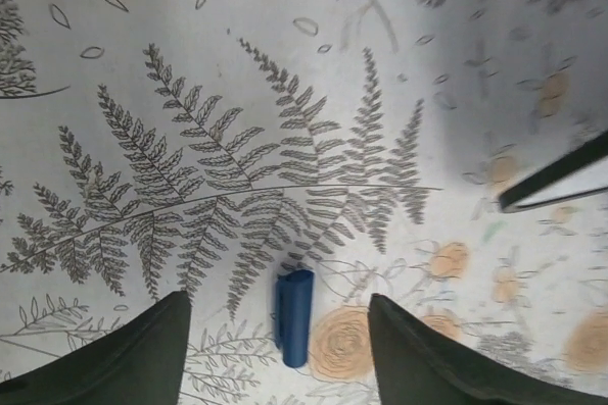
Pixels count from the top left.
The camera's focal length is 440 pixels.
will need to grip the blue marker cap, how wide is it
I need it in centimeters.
1.4 centimetres
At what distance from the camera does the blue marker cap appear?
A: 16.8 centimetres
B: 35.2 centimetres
A
